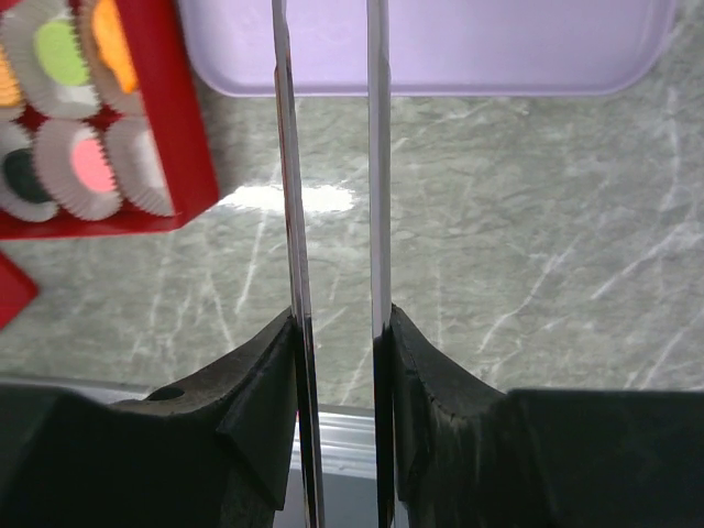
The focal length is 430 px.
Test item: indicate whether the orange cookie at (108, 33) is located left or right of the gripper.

Left, no doubt.

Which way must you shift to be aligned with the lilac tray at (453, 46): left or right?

The lilac tray at (453, 46)? right.

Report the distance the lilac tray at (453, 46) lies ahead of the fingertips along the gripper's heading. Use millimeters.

209 millimeters along the approach axis.

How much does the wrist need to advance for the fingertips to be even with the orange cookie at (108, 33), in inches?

9.1 inches.

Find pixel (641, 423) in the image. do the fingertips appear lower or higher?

The fingertips are higher in the image.

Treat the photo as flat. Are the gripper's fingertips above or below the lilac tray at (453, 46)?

In the photo, the gripper's fingertips are below the lilac tray at (453, 46).

